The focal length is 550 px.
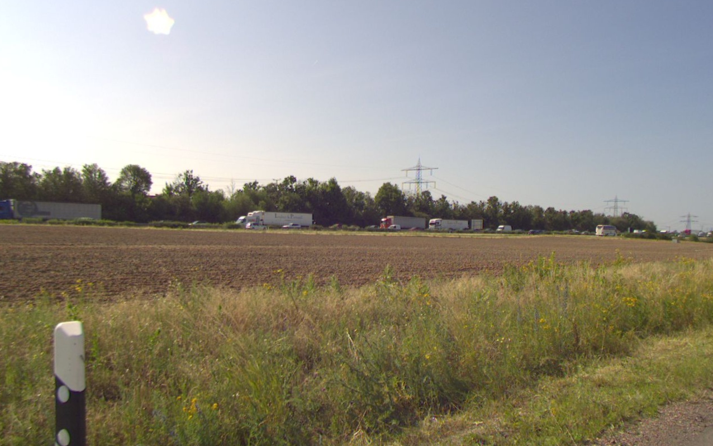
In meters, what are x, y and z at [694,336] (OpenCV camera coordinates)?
(4.99, 1.62, 8.41)

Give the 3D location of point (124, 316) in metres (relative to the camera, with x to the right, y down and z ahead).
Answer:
(-2.45, 0.95, 5.74)

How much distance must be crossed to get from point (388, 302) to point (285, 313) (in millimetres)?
1569

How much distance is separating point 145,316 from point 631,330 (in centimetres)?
702

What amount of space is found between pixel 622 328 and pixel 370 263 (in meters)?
9.47

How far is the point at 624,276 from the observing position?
12129 millimetres

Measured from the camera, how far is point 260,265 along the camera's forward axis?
49.8 feet

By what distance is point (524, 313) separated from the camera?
7904mm

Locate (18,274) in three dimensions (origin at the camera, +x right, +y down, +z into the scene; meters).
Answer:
(-6.88, 1.00, 11.02)

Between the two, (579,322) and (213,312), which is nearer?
(213,312)

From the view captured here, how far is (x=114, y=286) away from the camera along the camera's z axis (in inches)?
399

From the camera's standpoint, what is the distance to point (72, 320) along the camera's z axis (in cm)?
511

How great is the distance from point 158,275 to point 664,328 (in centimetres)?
974

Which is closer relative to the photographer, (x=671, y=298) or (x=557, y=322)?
(x=557, y=322)

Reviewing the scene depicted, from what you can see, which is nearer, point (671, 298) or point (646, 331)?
point (646, 331)

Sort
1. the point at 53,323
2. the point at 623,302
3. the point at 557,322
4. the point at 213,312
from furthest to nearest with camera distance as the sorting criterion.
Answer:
1. the point at 623,302
2. the point at 557,322
3. the point at 213,312
4. the point at 53,323

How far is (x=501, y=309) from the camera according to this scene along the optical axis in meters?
8.36

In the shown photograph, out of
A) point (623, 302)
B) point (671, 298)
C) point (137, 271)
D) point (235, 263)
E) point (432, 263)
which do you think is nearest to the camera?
point (623, 302)

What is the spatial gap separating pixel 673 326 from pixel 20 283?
11.4 meters

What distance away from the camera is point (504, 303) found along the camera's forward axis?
27.7 ft

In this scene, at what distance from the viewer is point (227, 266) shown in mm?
14367

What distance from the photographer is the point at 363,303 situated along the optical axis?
24.7 feet

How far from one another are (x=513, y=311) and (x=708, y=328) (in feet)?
13.6
